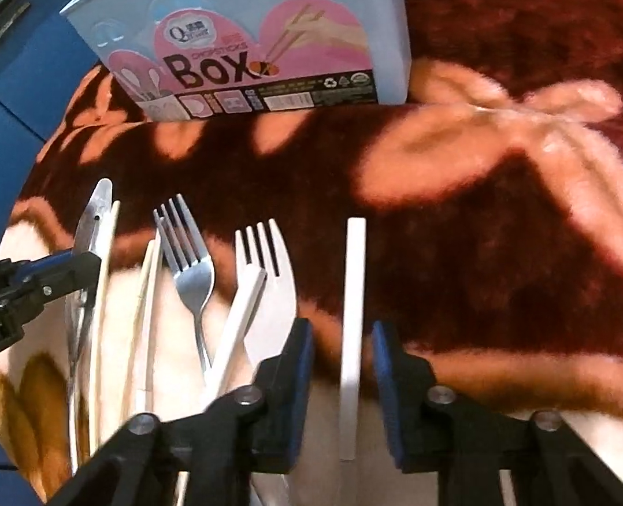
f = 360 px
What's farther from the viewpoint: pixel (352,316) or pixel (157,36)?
pixel (157,36)
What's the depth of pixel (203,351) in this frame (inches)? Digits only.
6
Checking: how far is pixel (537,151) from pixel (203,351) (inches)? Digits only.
6
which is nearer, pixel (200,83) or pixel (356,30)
pixel (356,30)
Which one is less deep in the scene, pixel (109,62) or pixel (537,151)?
pixel (537,151)
